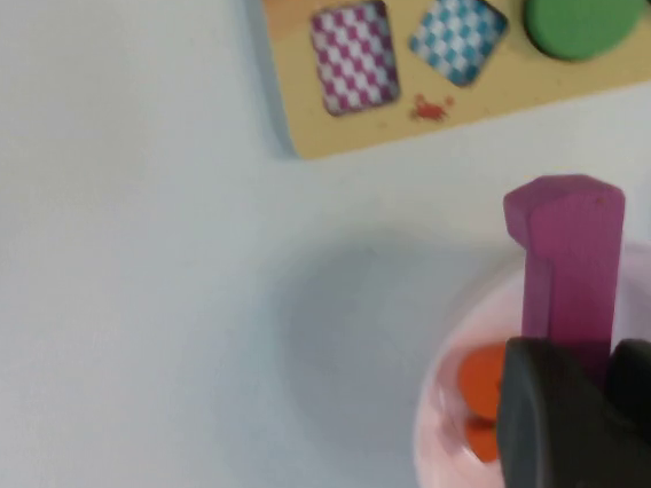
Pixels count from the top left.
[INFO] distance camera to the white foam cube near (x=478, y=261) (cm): Not in frame
[INFO] pale pink bowl pixel: (x=442, y=423)
[INFO] camera-to-pixel (x=214, y=315) distance (cm): 24
